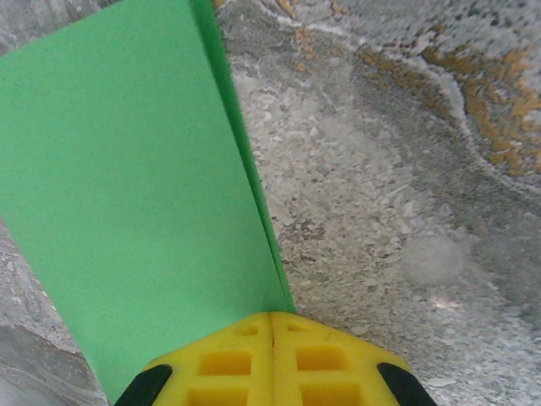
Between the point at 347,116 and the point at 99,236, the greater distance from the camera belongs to the point at 99,236.
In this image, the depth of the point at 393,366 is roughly six centimetres.
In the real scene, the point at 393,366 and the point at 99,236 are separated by nine centimetres, point to point.
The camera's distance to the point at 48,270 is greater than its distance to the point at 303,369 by four centimetres.
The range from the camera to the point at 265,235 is eight centimetres.
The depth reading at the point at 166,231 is nine centimetres.
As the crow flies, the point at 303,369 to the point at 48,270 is ten centimetres.
